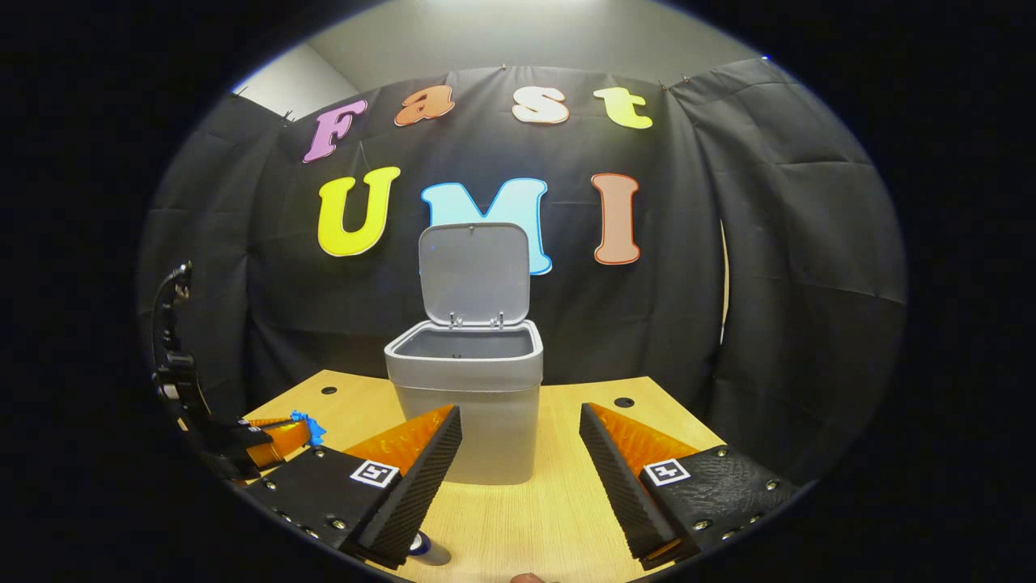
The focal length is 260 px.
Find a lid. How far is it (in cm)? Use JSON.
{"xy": [473, 253], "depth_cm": 42.4}
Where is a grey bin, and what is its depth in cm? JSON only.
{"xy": [458, 342], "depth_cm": 46.6}
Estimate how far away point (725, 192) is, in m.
0.528
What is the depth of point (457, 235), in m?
0.410
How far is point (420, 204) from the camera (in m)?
0.623
